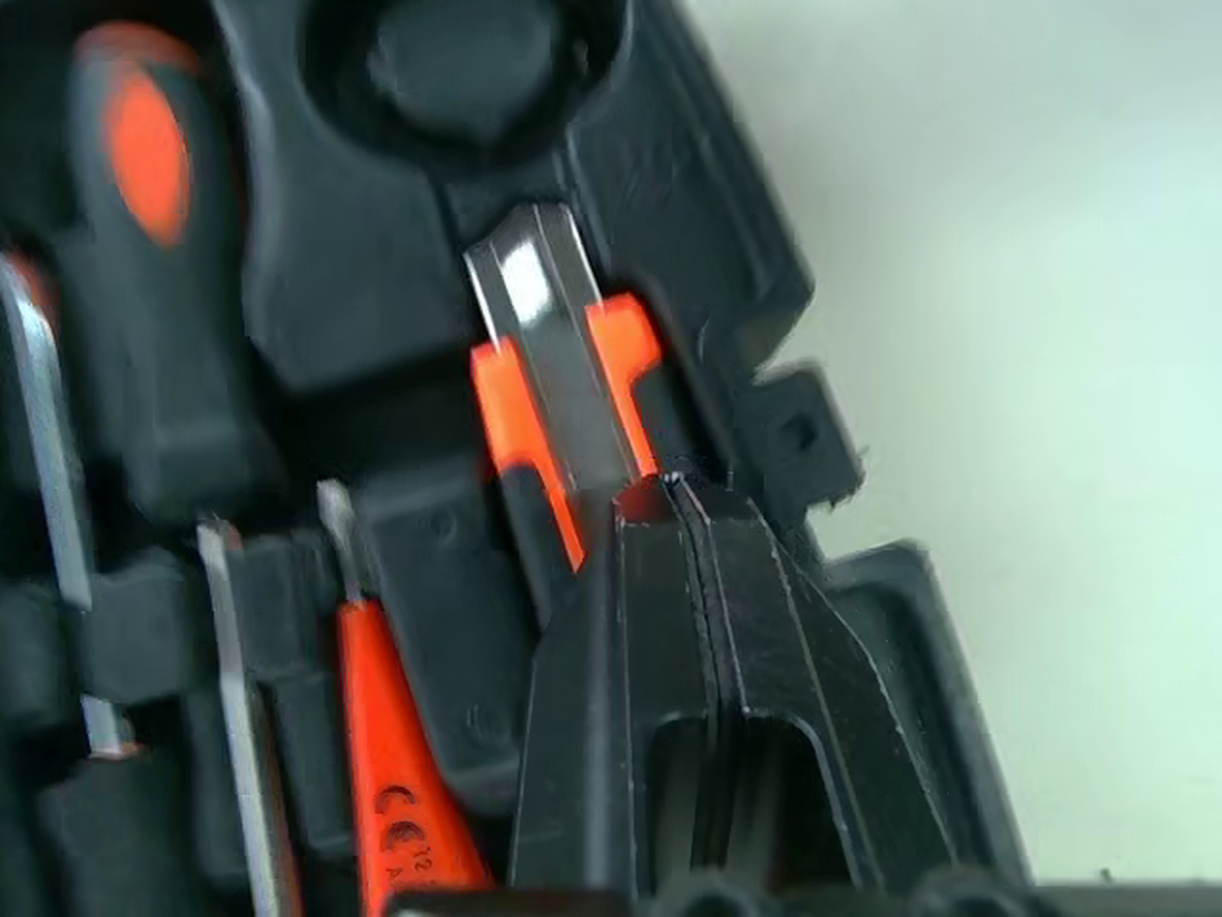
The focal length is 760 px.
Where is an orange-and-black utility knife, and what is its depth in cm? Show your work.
Pixel: (583, 409)
Endpoints: (485, 429), (671, 375)
Size in the image = √((671 - 485)² + (429 - 375)²) = 194 px
Physical size ≈ 2.9 cm
Distance = focal length × physical size / size in the image = 760 × 2.9 / 194 = 11.4 cm
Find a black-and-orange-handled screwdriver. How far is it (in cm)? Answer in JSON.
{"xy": [149, 161], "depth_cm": 12.5}
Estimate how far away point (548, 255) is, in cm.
12.3
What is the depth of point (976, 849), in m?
0.095
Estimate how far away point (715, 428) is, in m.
0.110
